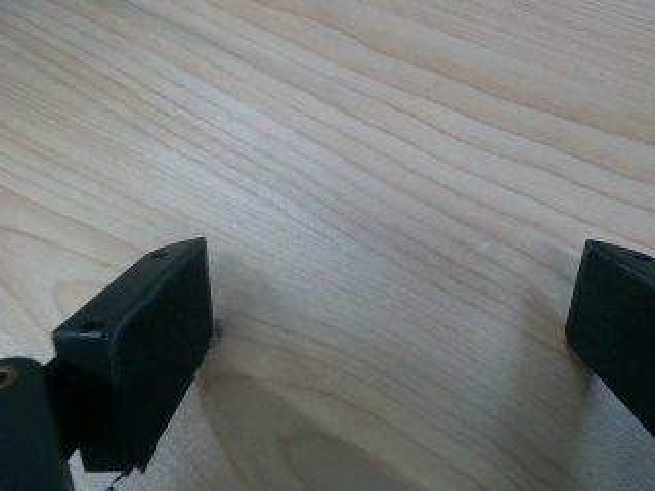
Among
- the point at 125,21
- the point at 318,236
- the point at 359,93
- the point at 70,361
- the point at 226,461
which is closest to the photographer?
the point at 70,361

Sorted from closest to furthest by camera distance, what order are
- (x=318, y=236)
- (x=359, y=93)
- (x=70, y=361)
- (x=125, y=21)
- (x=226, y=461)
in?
1. (x=70, y=361)
2. (x=226, y=461)
3. (x=318, y=236)
4. (x=359, y=93)
5. (x=125, y=21)

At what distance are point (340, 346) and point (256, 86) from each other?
85 mm

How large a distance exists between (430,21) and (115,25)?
10.8cm

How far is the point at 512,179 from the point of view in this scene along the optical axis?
4.66 inches

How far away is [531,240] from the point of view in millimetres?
110

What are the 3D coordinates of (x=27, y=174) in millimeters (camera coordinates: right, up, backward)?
(-83, 20, -126)

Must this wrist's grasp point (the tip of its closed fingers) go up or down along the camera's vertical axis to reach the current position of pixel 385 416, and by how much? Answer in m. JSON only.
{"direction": "down", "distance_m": 0.030}

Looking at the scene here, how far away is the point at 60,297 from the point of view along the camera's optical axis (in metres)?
0.109

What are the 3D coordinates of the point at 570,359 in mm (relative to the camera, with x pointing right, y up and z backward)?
(54, -25, -97)

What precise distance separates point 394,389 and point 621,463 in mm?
47

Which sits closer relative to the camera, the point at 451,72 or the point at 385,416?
the point at 385,416

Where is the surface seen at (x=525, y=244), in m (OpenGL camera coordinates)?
(0.050, 0.000, -0.109)

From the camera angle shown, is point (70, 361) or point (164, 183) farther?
point (164, 183)

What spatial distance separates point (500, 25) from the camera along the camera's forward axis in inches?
5.79

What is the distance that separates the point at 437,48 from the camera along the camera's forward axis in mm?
143

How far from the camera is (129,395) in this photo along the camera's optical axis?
64 mm

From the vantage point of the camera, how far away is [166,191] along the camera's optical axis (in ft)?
0.400

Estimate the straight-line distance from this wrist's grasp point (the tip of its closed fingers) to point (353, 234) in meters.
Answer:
0.012

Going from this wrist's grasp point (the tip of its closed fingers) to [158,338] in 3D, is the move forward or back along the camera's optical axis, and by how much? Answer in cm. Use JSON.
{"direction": "back", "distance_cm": 4.1}

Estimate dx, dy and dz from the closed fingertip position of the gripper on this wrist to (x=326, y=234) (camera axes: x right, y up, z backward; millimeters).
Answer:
(-14, 9, -2)

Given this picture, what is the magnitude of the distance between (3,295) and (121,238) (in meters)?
0.030

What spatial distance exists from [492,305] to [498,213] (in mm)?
26

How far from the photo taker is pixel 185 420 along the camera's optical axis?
9.5cm

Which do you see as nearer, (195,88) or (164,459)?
(164,459)

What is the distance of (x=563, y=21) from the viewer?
147mm

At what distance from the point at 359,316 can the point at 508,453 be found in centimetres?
4.2
